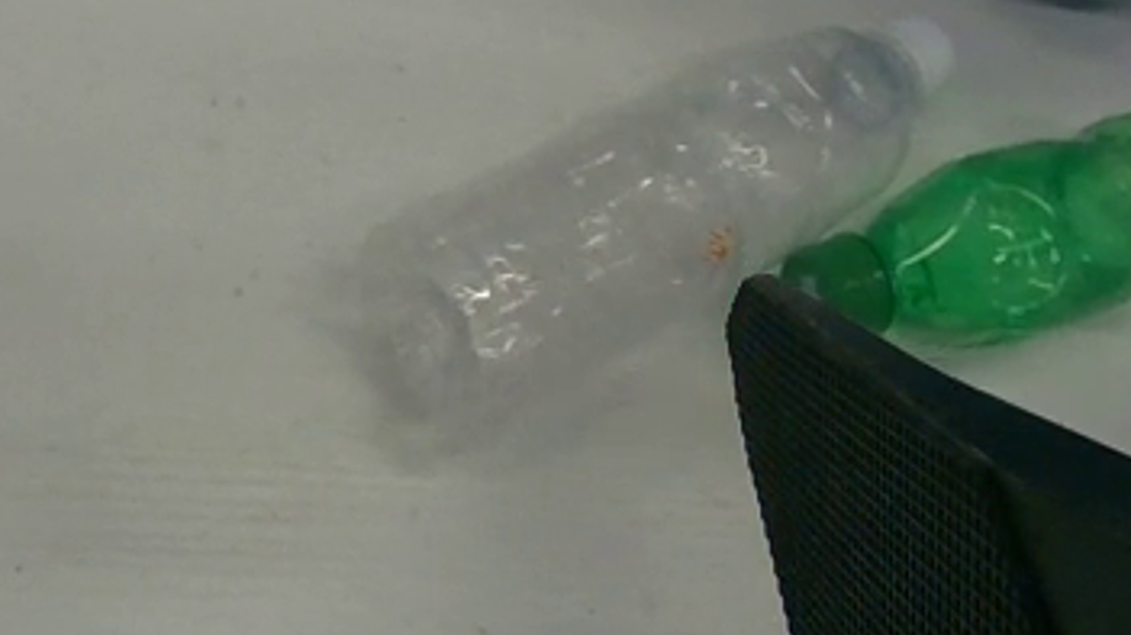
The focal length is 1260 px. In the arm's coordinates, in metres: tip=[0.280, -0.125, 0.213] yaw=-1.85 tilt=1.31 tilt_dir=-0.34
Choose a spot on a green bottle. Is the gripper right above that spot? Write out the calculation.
Green bottle: pixel (1019, 240)
Where the gripper would land: (181, 599)
Error right in the image ~ 0.232 m
Error up in the image ~ 0.100 m
Image right, in the arm's axes = (cos(yaw), sin(yaw)) = (cos(-1.85), sin(-1.85)) = (-0.276, -0.961)
Image up, in the arm's axes = (-sin(yaw), cos(yaw)) = (0.961, -0.276)
Move = error right * image right + error up * image up = 0.232 * (-0.276, -0.961) + 0.100 * (0.961, -0.276) = (0.032, -0.251) m
Target = tip + move = (0.280, -0.125) + (0.032, -0.251) = (0.312, -0.376) m
Distance to move = sqrt(0.032**2 + (-0.251)**2) = 0.253 m
Lined up (within 0.02 m)? 0.253 >= 0.02, so no
